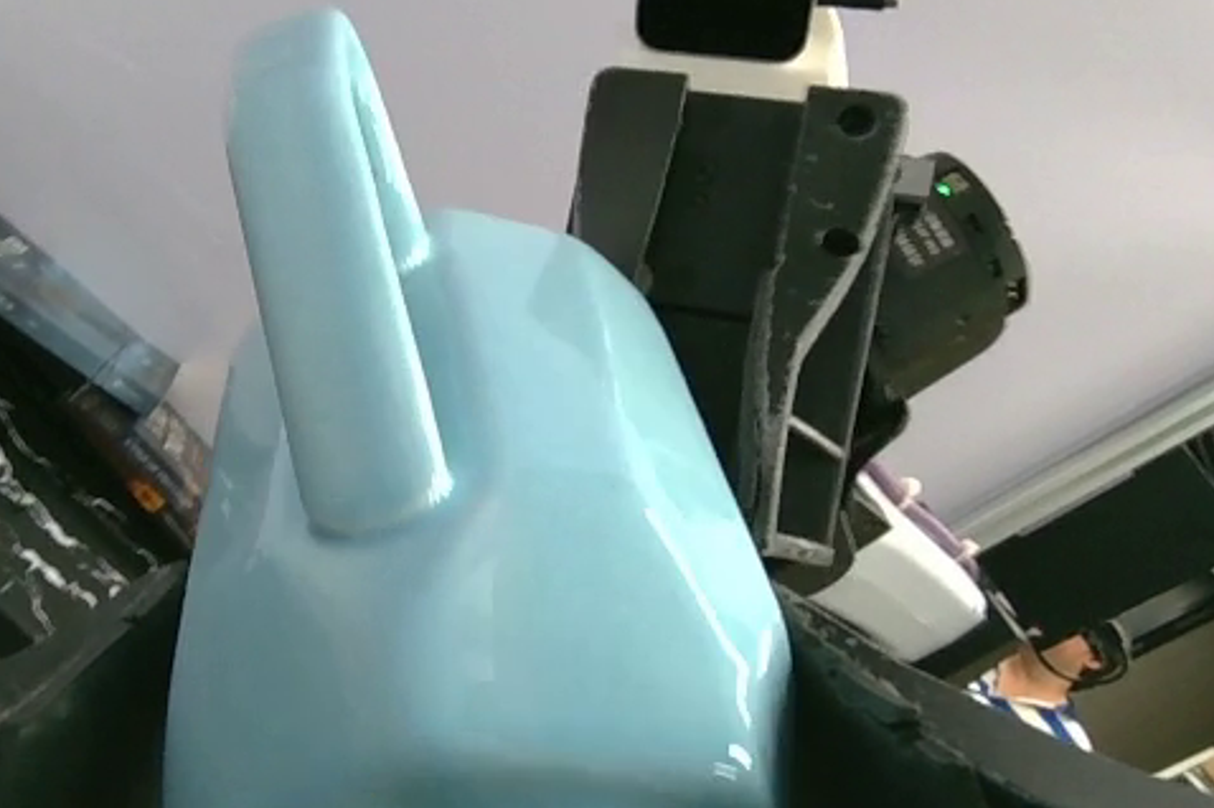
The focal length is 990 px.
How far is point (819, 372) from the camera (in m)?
0.215
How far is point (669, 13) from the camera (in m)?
0.245
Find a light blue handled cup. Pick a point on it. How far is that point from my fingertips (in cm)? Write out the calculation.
Where the fingertips would meet: pixel (483, 605), depth ≈ 14.9 cm
Light blue handled cup: pixel (478, 760), depth ≈ 8.3 cm
Forward = object depth - fingertip depth = 8.3 - 14.9 = -6.6 cm
Right of the fingertips ≈ 0.0 cm
Down from the fingertips ≈ 0.4 cm
Distance = √(forward² + right² + down²) = √((-6.6)² + 0.0² + 0.4²) = 6.6 cm
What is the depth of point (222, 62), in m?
0.675
